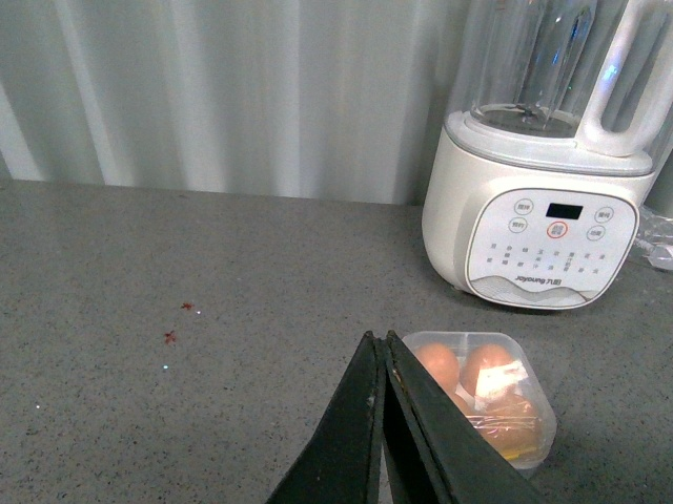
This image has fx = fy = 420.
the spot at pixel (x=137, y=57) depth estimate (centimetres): 58
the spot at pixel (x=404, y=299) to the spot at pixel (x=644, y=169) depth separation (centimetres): 10
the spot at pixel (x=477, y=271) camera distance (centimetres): 42
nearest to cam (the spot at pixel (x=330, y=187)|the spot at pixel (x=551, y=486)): spot at pixel (x=551, y=486)
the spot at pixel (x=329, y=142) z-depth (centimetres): 64
